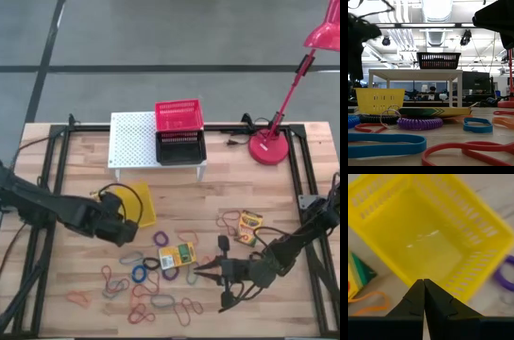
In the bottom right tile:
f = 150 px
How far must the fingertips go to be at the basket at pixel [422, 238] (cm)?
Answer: Roughly 10 cm.
